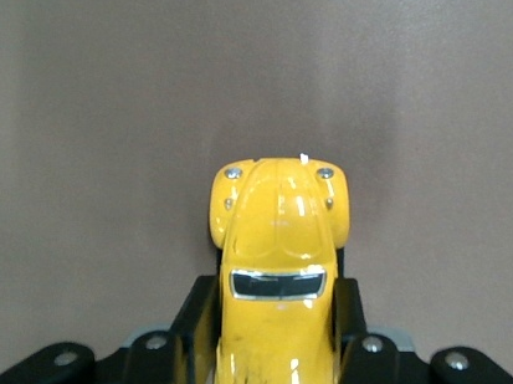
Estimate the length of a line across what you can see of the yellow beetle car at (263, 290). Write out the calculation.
Real span ≈ 3.3 cm
Edge pixels: (220, 290), (332, 290)
Span in pixels = 332 − 220 = 112 px
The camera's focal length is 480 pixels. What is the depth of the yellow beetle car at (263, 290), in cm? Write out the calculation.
Distance from the camera = focal length × real span ÷ span in pixels = 480 × 3.3 ÷ 112 = 14.1 cm
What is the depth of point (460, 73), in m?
0.184
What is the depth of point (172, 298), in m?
0.180
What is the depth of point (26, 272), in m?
0.178
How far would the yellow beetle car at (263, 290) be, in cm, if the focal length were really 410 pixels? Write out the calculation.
Distance from the camera = focal length × real span ÷ span in pixels = 410 × 3.3 ÷ 112 = 12.1 cm
